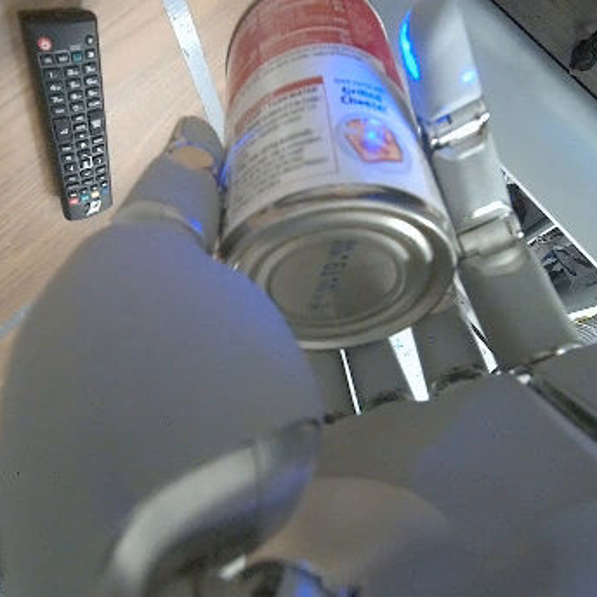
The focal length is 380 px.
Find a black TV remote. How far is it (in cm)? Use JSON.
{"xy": [59, 30], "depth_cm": 24.8}
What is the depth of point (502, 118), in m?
1.501
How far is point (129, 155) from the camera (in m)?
0.387
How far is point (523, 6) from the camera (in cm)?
143.3
